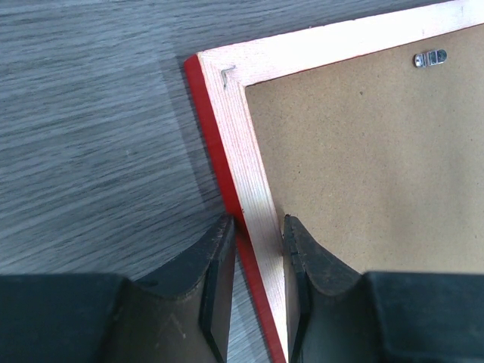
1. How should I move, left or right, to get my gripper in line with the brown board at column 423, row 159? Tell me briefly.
From what I can see, right.
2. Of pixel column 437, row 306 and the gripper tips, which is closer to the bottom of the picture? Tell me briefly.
Pixel column 437, row 306 is nearer the bottom of the picture than the gripper tips.
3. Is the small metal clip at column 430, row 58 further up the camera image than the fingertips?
Yes.
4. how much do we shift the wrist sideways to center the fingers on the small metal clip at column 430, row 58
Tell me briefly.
Close to 9.9 centimetres right.
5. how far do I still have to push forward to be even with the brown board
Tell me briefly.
Looks like 5.6 centimetres.
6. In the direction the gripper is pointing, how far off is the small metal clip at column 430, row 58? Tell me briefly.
About 9.2 centimetres along the axis.
